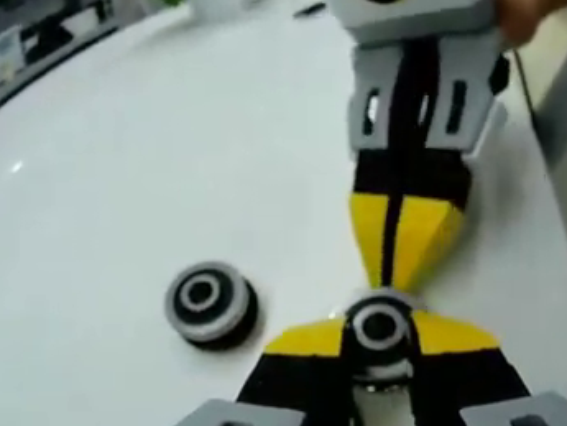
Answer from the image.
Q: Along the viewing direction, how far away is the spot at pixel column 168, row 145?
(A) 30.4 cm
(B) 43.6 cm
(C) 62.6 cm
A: A
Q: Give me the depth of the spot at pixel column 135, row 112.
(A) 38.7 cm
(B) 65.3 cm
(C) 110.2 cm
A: A
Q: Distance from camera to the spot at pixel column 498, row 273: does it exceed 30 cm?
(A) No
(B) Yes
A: A
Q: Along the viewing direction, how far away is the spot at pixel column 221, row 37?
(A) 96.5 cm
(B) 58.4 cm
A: B
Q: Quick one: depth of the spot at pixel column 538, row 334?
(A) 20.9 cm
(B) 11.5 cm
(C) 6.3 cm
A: B
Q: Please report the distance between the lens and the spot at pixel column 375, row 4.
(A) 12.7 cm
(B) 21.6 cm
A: A
